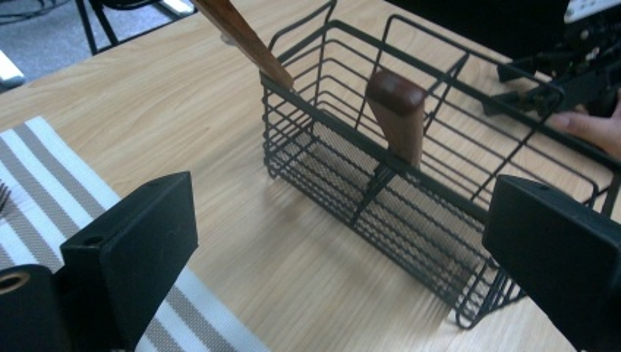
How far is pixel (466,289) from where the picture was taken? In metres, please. Close to 0.254 m.
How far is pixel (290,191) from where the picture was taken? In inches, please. Looks like 11.6 in.
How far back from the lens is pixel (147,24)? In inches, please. 58.2 in or so.
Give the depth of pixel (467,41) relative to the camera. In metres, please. 0.480 m.
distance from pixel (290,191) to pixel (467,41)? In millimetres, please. Just about 385 mm.
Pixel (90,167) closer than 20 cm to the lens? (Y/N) N
